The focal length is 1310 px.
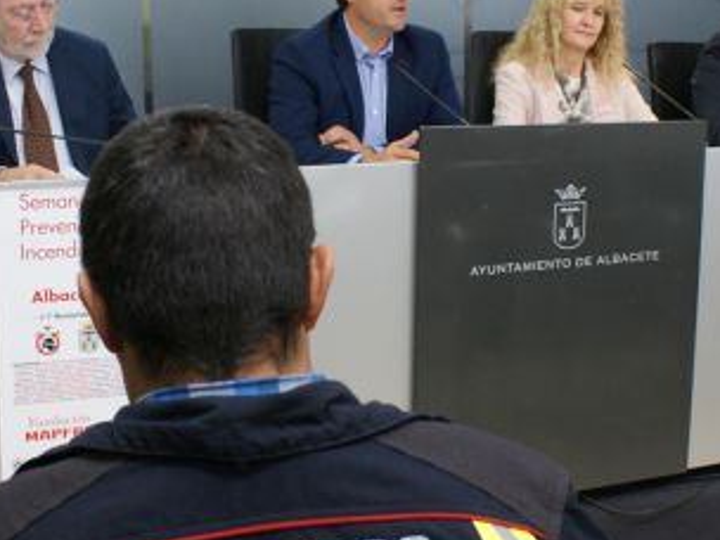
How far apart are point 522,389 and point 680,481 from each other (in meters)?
0.58

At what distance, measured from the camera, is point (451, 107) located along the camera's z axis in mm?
3581

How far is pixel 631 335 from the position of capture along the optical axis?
286cm

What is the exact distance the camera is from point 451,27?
5270 mm

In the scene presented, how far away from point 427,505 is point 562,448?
6.74 ft

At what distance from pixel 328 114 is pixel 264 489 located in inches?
105

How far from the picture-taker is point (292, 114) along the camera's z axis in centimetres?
338

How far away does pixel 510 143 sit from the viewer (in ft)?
8.63

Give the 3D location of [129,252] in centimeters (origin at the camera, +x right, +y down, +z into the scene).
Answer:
(-16, -1, 90)

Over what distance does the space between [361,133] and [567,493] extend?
265 centimetres

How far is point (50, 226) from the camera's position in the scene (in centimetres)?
231

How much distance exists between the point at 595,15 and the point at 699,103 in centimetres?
40

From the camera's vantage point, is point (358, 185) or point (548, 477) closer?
point (548, 477)

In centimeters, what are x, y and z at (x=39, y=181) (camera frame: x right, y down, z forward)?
(-57, -16, 234)

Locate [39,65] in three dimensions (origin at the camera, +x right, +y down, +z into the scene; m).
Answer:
(-0.75, -0.48, 3.09)

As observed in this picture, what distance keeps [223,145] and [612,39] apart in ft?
9.46

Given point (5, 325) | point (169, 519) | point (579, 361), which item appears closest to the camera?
point (169, 519)

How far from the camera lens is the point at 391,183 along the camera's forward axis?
2564 millimetres

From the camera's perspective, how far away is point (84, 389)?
239 centimetres

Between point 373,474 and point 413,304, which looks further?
point 413,304

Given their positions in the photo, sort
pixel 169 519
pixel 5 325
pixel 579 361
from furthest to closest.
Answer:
pixel 579 361, pixel 5 325, pixel 169 519

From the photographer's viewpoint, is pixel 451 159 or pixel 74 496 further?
pixel 451 159

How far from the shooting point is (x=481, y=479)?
0.88 meters
